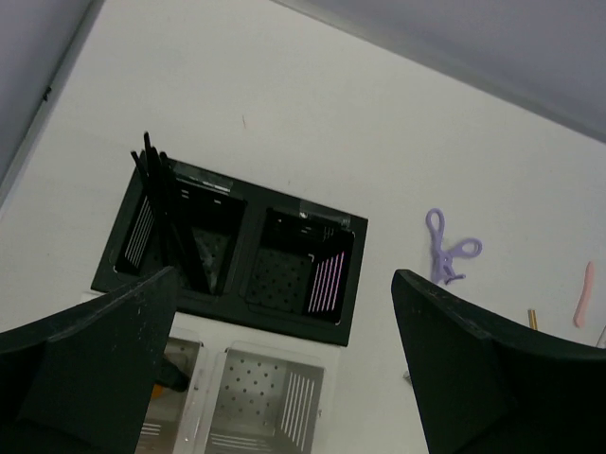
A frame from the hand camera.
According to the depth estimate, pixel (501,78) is 0.578 meters from the camera.
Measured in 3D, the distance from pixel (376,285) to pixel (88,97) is 0.383 meters.
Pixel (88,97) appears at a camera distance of 0.395 meters.
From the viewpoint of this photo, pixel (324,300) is 0.328 meters away.
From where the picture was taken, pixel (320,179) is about 0.450 meters away.
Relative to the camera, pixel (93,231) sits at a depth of 0.366 meters.
